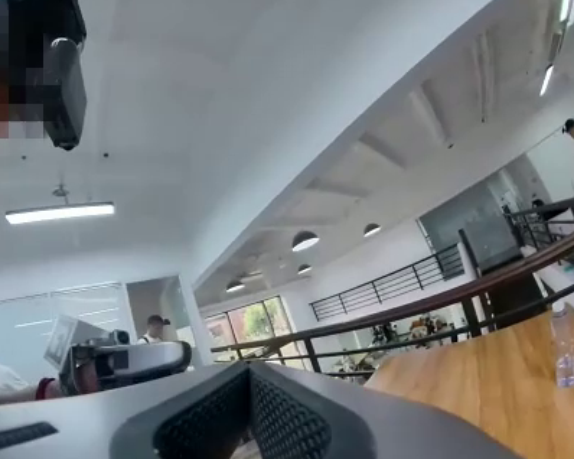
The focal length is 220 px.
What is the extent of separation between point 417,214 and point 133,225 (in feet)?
21.80

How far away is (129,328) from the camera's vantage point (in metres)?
2.10

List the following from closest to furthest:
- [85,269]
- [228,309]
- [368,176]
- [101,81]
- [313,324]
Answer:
[101,81]
[85,269]
[368,176]
[228,309]
[313,324]

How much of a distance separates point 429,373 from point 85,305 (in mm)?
3287

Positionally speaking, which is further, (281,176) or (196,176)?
(196,176)

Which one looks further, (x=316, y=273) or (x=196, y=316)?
(x=316, y=273)

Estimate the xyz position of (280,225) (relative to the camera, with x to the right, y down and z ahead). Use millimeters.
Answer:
(-157, -94, 5433)

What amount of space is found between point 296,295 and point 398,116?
646.5 cm

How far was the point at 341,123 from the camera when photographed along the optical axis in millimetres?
1266

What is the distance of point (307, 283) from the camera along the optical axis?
27.360 feet

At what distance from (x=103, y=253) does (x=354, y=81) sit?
3335 mm

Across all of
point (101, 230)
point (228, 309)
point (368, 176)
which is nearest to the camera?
point (101, 230)

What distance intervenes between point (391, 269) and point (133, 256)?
6.39m

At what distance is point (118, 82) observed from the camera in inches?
59.42

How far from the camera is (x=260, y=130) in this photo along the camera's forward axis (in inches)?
71.91

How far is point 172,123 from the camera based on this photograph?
2.15 m

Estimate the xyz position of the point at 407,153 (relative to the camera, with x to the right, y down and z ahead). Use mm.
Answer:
(2847, -1808, 4904)

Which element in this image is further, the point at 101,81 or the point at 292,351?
the point at 292,351

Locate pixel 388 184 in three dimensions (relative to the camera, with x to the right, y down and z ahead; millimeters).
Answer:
(2862, -1302, 6036)

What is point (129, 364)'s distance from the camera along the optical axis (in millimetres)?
154

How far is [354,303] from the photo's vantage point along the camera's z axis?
6889mm

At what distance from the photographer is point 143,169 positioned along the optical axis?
2445mm

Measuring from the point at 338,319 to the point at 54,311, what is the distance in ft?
24.91
